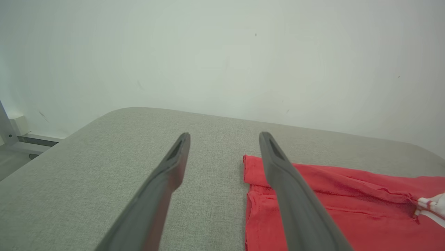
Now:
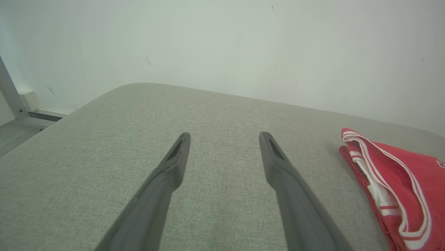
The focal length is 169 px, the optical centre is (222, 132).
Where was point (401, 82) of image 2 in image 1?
[381, 98]
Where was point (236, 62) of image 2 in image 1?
[224, 85]
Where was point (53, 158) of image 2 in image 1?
[41, 190]
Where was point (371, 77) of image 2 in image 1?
[352, 95]
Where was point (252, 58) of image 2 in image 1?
[238, 81]
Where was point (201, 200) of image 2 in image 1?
[185, 229]
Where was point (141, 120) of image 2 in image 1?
[130, 148]
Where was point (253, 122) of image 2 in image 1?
[239, 145]
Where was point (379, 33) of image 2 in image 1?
[355, 55]
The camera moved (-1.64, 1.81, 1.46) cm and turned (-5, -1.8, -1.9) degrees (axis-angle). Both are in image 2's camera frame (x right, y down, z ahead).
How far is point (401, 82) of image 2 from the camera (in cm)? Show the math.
Same point in image 1: (381, 98)
Lens distortion: too large to triangulate
Depth by eye: about 58.9 cm
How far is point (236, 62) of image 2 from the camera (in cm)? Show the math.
Same point in image 1: (224, 85)
Lens distortion: small
Corrected for the turn = (224, 85) rotated by (5, 1.8, 1.9) degrees = (231, 69)
Shift in y = 69 - 62 = 7 px, too small to triangulate
Depth by eye: about 60.1 cm
